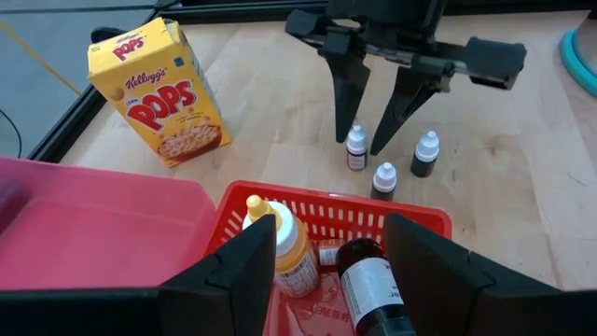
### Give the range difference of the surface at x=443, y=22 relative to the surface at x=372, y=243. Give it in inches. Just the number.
6.9

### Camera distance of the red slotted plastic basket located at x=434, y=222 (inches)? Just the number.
7.3

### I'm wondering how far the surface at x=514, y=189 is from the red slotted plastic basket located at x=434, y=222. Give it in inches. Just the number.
4.3

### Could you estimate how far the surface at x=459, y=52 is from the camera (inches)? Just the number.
7.8

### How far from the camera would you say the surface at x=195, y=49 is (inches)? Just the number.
17.2

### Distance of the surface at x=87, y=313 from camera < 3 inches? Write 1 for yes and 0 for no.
1

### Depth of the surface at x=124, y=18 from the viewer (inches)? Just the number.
95.9

